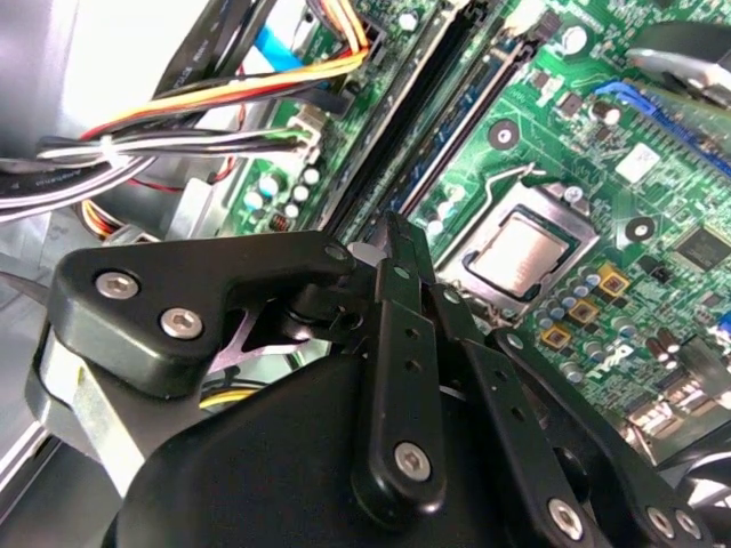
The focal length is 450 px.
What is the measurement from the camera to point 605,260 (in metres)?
0.200

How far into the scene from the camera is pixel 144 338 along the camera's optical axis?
0.225 ft

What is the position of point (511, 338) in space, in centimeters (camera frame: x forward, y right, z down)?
(12.5, 4.1, 1.9)

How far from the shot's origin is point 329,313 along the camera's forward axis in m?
0.113

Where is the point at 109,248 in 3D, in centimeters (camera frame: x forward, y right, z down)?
(8.1, -4.6, -0.4)

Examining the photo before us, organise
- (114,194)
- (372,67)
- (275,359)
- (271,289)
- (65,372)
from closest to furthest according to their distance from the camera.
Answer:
(65,372) → (271,289) → (372,67) → (114,194) → (275,359)

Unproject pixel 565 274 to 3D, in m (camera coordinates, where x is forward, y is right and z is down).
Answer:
(0.201, 0.090, 0.002)

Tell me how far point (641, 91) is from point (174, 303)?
15.5cm

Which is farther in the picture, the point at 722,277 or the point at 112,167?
the point at 722,277

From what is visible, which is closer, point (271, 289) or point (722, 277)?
point (271, 289)

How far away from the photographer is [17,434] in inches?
4.76

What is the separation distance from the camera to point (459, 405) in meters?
0.093

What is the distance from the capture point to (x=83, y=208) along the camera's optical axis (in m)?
0.170

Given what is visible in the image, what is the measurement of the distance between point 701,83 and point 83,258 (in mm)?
141

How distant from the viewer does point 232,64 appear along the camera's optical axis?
0.126m

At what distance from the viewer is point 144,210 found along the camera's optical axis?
21.8 cm

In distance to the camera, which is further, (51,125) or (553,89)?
(51,125)

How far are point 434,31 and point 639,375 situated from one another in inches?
7.89

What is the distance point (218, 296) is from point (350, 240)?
4.64 inches

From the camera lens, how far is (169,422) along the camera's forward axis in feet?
0.231

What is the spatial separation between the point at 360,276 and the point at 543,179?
9.9cm

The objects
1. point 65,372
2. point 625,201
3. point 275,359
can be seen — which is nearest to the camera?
point 65,372

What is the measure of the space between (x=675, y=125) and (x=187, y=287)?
0.170 metres
